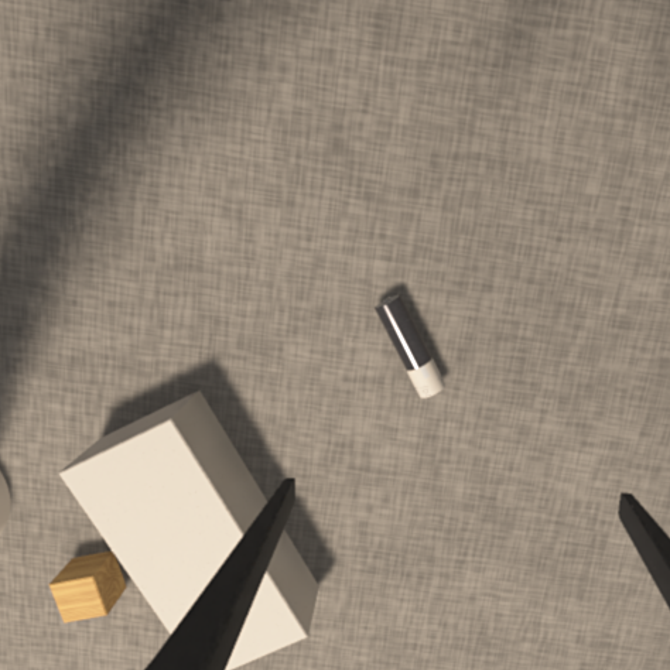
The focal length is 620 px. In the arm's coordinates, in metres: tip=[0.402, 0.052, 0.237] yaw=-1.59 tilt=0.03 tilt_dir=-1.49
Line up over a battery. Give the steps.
Battery: pixel (410, 347)
Where the gripper would land: (428, 303)
Gap right in the image ≈ -0.010 m
Gap up in the image ≈ -0.024 m
Image right, in the arm's axes = (cos(yaw), sin(yaw)) = (cos(-1.59), sin(-1.59)) = (-0.019, -1.000)
Image up, in the arm's axes = (-sin(yaw), cos(yaw)) = (1.000, -0.019)
Move = gap right × image right + gap up × image up = -0.010 × (-0.019, -1.000) + (-0.024) × (1.000, -0.019) = (-0.024, 0.010) m
Goal = tip + move = (0.402, 0.052) + (-0.024, 0.010) = (0.378, 0.062) m
Length of the move = √((-0.024)² + 0.010²) = 0.026 m
Lined up before the move (within 0.02 m)? 0.026 ≥ 0.02, so no
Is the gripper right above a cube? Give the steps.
Cube: pixel (88, 587)
Where the gripper would land: (428, 303)
Gap right in the image ≈ -0.214 m
Gap up in the image ≈ -0.192 m
Image right, in the arm's axes = (cos(yaw), sin(yaw)) = (cos(-1.59), sin(-1.59)) = (-0.019, -1.000)
Image up, in the arm's axes = (-sin(yaw), cos(yaw)) = (1.000, -0.019)
Move = gap right × image right + gap up × image up = -0.214 × (-0.019, -1.000) + (-0.192) × (1.000, -0.019) = (-0.188, 0.218) m
Goal = tip + move = (0.402, 0.052) + (-0.188, 0.218) = (0.214, 0.270) m
Length of the move = √((-0.188)² + 0.218²) = 0.288 m
Lined up (within 0.02 m)? 0.288 ≥ 0.02, so no
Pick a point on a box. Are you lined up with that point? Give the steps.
Box: pixel (188, 520)
Where the gripper would land: (428, 303)
Gap right in the image ≈ -0.139 m
Gap up in the image ≈ -0.129 m
Image right, in the arm's axes = (cos(yaw), sin(yaw)) = (cos(-1.59), sin(-1.59)) = (-0.019, -1.000)
Image up, in the arm's axes = (-sin(yaw), cos(yaw)) = (1.000, -0.019)
Move = gap right × image right + gap up × image up = -0.139 × (-0.019, -1.000) + (-0.129) × (1.000, -0.019) = (-0.126, 0.141) m
Goal = tip + move = (0.402, 0.052) + (-0.126, 0.141) = (0.276, 0.193) m
Length of the move = √((-0.126)² + 0.141²) = 0.189 m
Lined up (within 0.02 m)? 0.189 ≥ 0.02, so no
